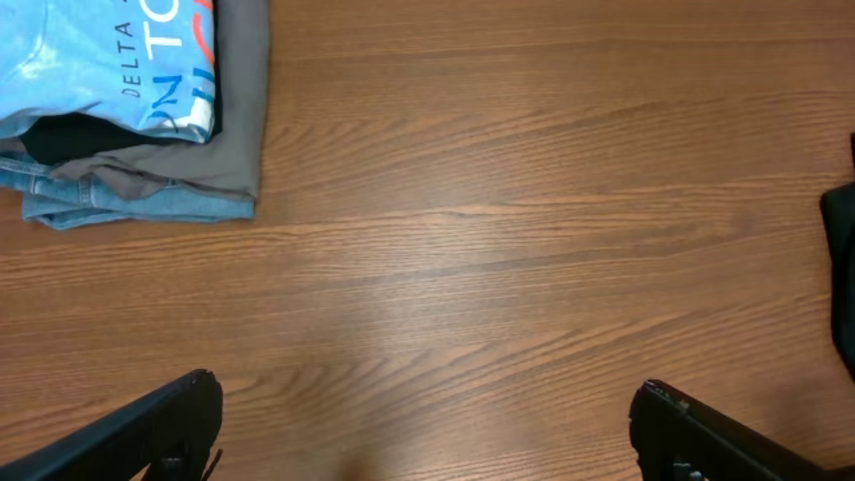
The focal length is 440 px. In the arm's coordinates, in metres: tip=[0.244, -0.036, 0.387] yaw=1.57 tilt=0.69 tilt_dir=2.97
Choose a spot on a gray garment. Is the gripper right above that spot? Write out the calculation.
Gray garment: at (215, 167)
Spot straight below the gripper: (376, 350)
Gap right in the picture ≈ -0.174 m
Gap up in the picture ≈ 0.183 m
Picture right, in the arm's axes = (cos(yaw), sin(yaw)) = (cos(1.57), sin(1.57)) = (0.001, 1.000)
Picture up, in the arm's axes = (-sin(yaw), cos(yaw)) = (-1.000, 0.001)
Move = gap right × picture right + gap up × picture up = -0.174 × (0.001, 1.000) + 0.183 × (-1.000, 0.001) = (-0.183, -0.174) m
New position = tip + move = (0.244, -0.036) + (-0.183, -0.174) = (0.061, -0.210) m
Length of the move = √((-0.183)² + (-0.174)²) = 0.253 m
Lined up (within 0.02 m)? 0.253 ≥ 0.02, so no
